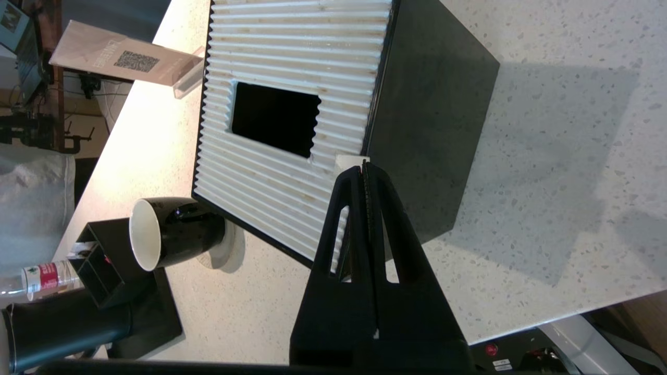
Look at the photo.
Determine whether the point at <376, 172> is located at a distance greater than 8 cm from the camera. Return a boolean.

True

So is the black cup at <167, 237> further from the camera than 30 cm, would you say? Return a boolean.

True

Report the depth value at the point at <511, 287>.

Maybe 25.1 cm.

For this image, determine the depth of the point at <465, 38>.

Looks like 18.4 cm.

Distance of the point at <594, 225> from the lens?

Close to 21.7 cm.

The point at <584, 335> — depth?

Somewhere near 71.1 cm.

How much extra depth does the point at <440, 49> have over the point at <381, 83>?

Estimated 3.0 cm.

